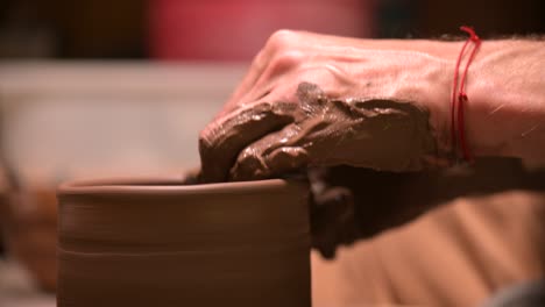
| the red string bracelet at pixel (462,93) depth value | 489 millimetres. |
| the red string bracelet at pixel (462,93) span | 63 millimetres. |
